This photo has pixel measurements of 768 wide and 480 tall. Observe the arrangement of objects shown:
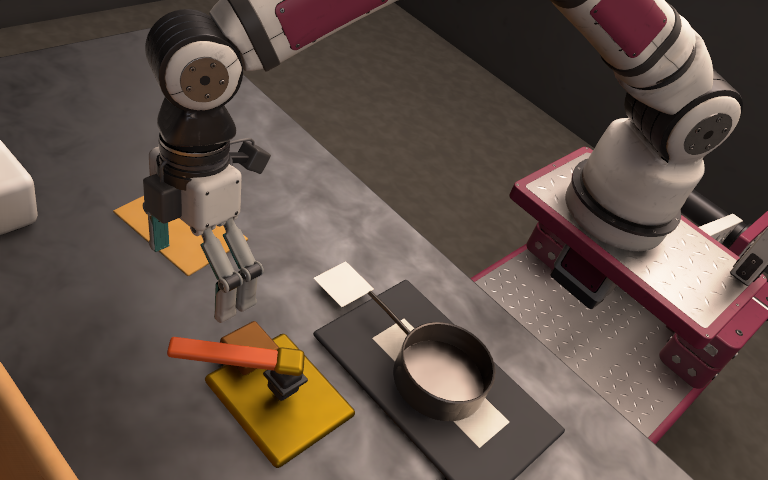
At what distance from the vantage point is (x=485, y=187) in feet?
7.807

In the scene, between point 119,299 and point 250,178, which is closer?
point 119,299

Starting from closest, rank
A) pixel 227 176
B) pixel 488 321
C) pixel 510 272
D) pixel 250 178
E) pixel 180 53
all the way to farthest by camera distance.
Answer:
pixel 180 53, pixel 227 176, pixel 488 321, pixel 250 178, pixel 510 272

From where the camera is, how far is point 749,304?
1.640 metres

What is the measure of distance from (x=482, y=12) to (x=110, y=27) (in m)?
1.387

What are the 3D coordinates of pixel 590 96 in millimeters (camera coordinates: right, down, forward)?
(755, -524, 2648)

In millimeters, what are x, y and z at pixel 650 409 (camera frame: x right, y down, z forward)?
(574, 365, 1560)

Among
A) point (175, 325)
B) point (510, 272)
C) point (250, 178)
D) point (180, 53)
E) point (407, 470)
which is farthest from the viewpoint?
point (510, 272)

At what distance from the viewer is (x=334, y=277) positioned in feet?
2.975

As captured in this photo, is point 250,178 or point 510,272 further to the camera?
point 510,272

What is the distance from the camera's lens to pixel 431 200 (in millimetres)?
2264

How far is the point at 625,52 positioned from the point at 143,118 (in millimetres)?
665

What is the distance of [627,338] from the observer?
5.564 ft

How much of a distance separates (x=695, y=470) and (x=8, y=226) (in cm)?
162.8

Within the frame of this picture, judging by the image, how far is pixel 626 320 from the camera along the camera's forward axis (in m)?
1.739

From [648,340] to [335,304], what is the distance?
42.38 inches

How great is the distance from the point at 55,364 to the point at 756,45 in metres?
2.176

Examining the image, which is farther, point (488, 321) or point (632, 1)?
point (488, 321)

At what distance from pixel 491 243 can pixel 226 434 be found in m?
1.544

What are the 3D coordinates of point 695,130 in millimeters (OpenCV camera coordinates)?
(392, -138, 912)

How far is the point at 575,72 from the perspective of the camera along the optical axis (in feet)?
8.716

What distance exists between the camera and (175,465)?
69.9 centimetres

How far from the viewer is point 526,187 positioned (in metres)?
1.091
